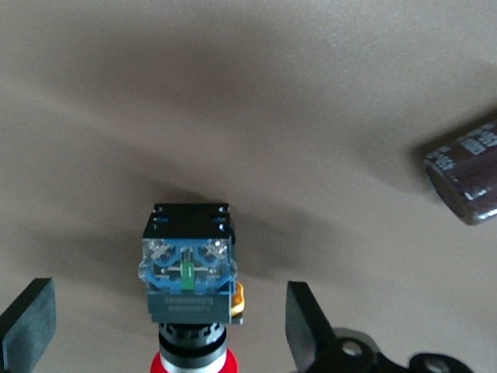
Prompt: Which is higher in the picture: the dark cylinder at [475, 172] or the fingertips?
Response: the dark cylinder at [475, 172]

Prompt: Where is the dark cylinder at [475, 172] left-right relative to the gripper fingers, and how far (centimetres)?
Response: 10.6 centimetres to the right

